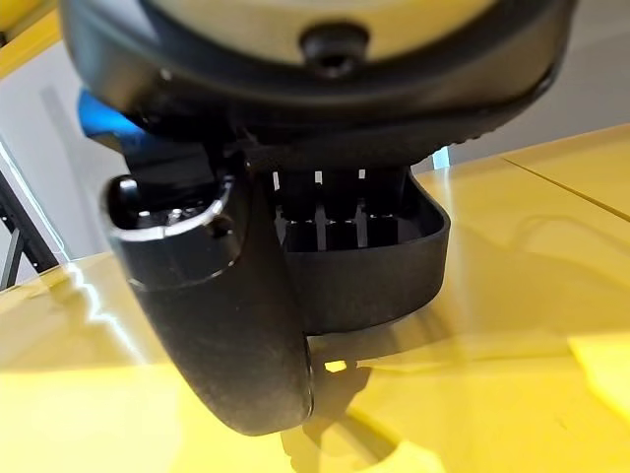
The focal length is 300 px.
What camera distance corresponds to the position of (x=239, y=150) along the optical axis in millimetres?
59

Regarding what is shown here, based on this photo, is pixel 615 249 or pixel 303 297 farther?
pixel 615 249

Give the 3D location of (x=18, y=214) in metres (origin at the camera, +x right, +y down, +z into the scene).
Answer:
(-0.635, -0.068, 0.633)

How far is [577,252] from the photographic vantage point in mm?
150

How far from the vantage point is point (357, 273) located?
0.313 feet

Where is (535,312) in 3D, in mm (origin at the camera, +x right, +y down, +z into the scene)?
(90, 27, 121)

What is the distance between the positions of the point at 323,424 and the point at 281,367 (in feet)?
0.157

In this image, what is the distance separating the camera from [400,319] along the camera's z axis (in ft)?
0.455

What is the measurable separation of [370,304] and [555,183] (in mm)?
243

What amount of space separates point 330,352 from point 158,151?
10.8 cm

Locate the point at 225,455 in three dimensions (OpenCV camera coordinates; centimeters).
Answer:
(-3.0, 7.2, 10.2)

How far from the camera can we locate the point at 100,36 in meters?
0.041

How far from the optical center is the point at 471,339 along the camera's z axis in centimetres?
11.8

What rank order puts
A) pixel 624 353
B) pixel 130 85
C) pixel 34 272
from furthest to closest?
pixel 34 272
pixel 624 353
pixel 130 85

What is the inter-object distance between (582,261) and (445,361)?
0.092 metres

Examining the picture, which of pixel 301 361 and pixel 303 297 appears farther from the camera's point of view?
pixel 303 297

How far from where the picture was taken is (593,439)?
76 millimetres

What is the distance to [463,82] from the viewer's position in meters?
0.046

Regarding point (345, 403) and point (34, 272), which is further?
point (34, 272)

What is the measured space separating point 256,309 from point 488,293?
0.124 meters

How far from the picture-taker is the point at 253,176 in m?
0.061

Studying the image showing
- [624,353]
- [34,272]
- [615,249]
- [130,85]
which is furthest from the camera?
[34,272]
